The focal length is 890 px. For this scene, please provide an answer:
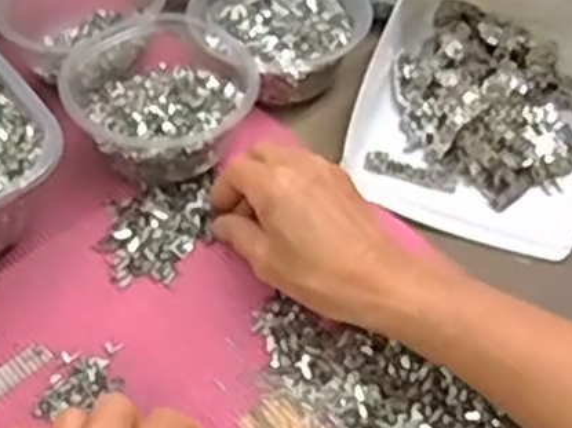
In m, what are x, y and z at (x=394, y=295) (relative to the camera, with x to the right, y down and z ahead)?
(0.050, 0.038, 0.431)

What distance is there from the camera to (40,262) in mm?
513

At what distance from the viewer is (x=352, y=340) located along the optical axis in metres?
0.48

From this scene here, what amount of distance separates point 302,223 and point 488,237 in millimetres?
146

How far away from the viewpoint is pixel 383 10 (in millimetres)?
639

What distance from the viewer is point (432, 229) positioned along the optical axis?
54.4 cm

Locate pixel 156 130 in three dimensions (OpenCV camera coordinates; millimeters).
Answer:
(-76, -50, 517)

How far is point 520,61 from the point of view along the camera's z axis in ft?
1.94

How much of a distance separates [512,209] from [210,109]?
191 mm

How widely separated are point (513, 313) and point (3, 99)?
0.30 meters

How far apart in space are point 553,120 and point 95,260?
0.29 metres

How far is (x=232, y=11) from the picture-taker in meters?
0.60

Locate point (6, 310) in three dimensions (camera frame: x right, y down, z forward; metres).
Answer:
(-0.158, 0.055, 0.493)

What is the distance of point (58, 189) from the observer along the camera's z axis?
1.780 feet

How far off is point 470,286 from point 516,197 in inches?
5.21

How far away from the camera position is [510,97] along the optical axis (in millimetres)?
578

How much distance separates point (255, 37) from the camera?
22.91 inches

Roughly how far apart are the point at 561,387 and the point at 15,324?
0.28 meters
